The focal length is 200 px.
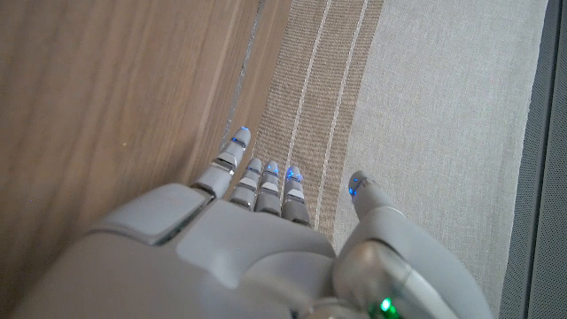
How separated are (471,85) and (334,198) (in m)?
0.545

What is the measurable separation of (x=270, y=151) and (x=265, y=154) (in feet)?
0.054

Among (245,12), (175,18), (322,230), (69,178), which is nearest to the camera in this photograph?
(69,178)

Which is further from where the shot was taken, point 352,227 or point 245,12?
point 352,227

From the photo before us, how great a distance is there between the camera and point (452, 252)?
0.580 m

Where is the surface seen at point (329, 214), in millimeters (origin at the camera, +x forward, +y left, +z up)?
(561, -120, -126)

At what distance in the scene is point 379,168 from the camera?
581mm

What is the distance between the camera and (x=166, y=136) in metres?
0.153

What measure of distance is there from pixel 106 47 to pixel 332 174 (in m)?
0.530

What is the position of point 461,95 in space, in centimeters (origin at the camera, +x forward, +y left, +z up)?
(61.4, -54.0, 20.4)

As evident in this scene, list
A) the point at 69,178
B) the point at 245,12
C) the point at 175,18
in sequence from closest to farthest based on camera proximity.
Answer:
the point at 69,178, the point at 175,18, the point at 245,12

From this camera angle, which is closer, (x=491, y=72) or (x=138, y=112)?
(x=138, y=112)

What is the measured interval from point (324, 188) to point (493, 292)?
566 millimetres

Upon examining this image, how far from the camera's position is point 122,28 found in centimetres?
9.5

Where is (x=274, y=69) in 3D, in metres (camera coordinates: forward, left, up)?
(0.553, 0.035, 0.250)

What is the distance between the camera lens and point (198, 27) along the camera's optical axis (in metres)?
0.156

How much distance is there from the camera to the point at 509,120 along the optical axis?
61.9 cm

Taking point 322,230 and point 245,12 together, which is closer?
point 245,12

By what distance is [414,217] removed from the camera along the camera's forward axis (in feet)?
1.895

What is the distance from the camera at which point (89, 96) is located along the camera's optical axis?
0.088 meters

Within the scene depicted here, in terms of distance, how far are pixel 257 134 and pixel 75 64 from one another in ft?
1.587

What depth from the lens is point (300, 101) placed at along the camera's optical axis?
0.577m

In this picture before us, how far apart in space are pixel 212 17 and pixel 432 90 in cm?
68.0
